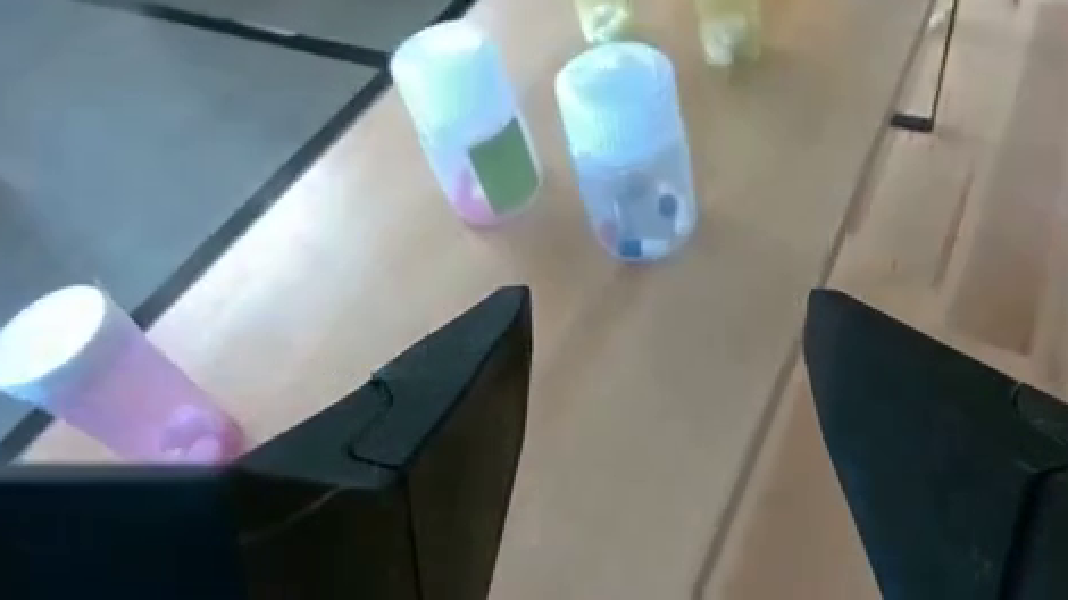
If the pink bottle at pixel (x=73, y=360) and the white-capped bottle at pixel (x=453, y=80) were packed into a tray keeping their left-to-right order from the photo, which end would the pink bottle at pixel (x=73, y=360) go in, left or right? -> left
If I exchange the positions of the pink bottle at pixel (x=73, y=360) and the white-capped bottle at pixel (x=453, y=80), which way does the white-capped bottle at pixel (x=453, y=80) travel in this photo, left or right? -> left
